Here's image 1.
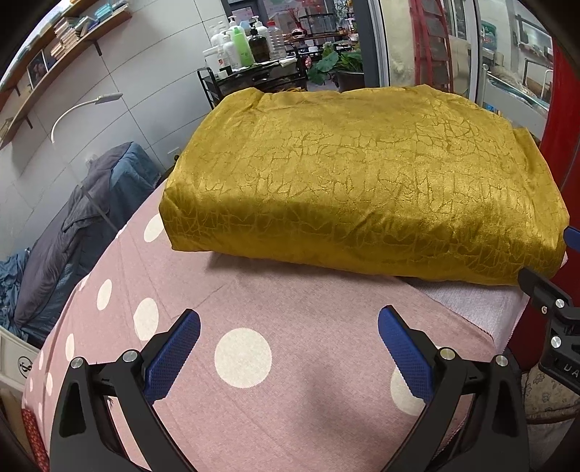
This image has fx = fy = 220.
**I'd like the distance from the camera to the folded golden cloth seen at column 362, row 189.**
roughly 15.8 cm

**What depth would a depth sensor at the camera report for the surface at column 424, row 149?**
roughly 14.9 cm

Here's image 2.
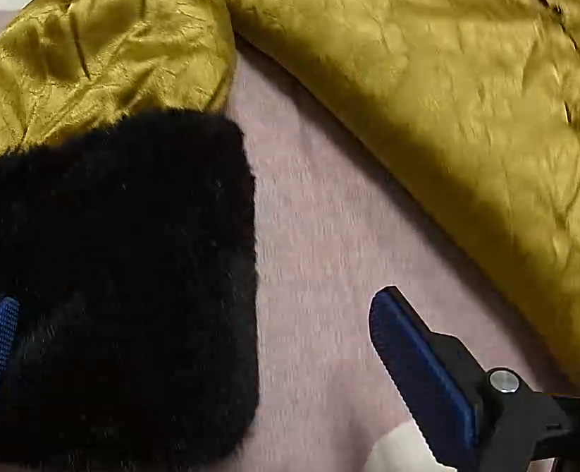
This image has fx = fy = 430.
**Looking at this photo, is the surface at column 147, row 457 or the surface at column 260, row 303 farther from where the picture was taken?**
the surface at column 260, row 303

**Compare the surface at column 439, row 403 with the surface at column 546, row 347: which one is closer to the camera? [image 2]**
the surface at column 439, row 403

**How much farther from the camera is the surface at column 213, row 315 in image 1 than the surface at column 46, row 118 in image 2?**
9.9 cm

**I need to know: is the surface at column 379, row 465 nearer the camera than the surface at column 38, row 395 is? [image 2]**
no

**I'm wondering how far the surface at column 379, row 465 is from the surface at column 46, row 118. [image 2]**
roughly 18.3 cm

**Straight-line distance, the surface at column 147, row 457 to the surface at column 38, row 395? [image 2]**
roughly 3.8 cm

